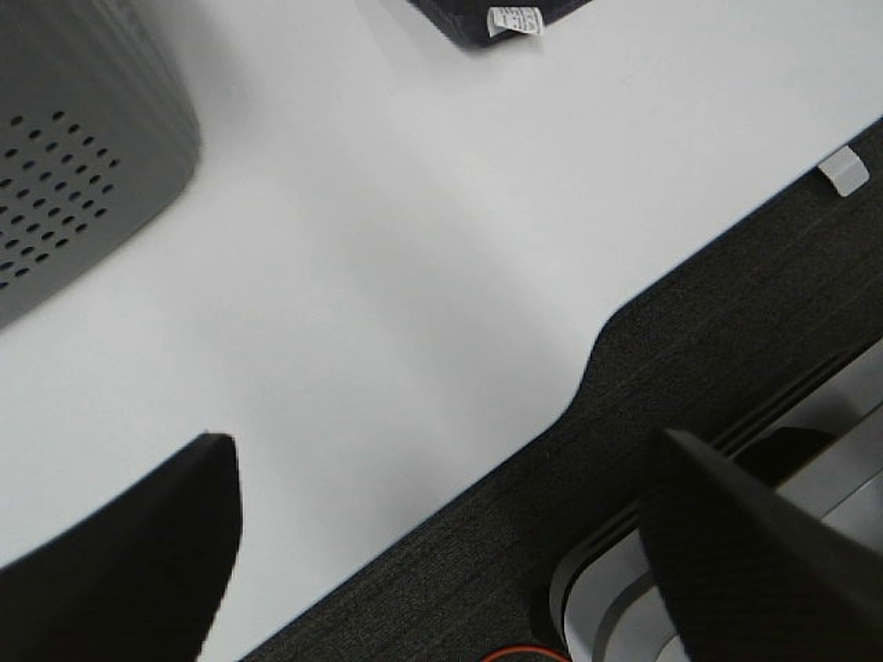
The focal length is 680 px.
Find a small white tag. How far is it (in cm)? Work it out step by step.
Location: (845, 168)
Edge pixels: (832, 181), (860, 160)
Apparent span = √((860 - 832)² + (181 - 160)²) = 35 px
Actual span ≈ 5.5 cm
Distance from the camera = focal length × actual span / apparent span = 680 × 5.5 / 35 = 106.9 cm
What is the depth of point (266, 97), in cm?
35.4
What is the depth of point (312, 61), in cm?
35.8
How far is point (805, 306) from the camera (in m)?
1.062
